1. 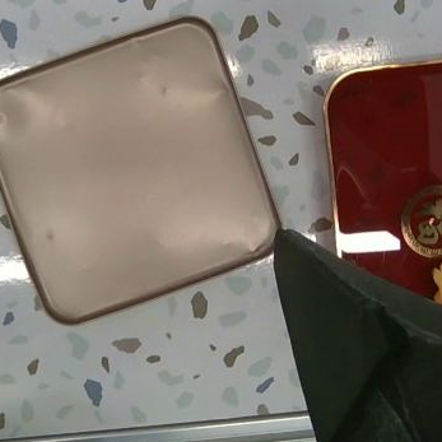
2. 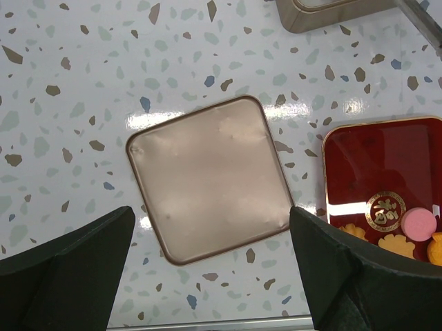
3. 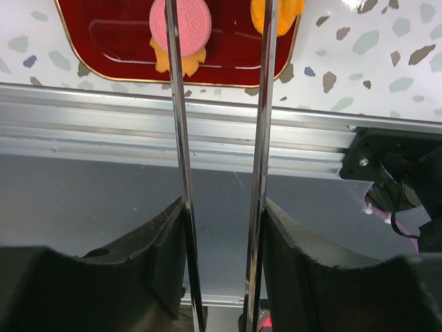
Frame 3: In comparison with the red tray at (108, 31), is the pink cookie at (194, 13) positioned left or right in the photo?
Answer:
right
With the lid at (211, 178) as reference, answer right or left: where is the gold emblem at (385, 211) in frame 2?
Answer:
right
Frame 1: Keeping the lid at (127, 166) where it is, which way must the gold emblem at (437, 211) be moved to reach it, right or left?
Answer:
left
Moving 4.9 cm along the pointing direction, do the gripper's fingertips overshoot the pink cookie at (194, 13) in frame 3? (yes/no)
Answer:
no
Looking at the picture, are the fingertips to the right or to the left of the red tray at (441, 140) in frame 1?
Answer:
left
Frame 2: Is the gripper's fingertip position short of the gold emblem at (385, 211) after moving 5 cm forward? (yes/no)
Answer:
yes
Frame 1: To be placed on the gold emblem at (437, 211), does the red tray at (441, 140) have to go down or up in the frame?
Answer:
down
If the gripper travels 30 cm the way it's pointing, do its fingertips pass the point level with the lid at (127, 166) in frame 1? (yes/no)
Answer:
yes
